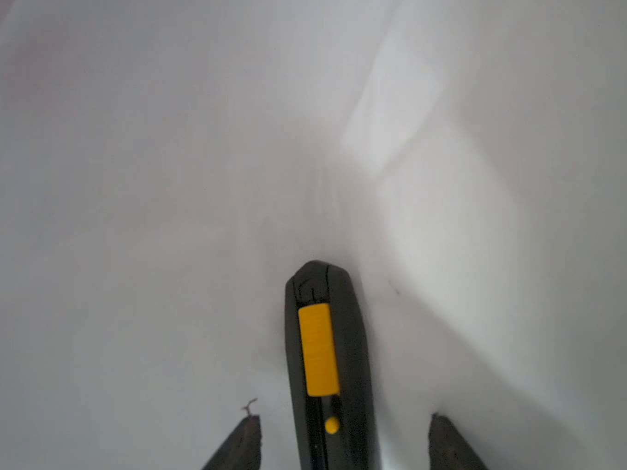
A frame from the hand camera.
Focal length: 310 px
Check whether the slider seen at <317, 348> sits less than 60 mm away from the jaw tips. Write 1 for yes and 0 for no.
1
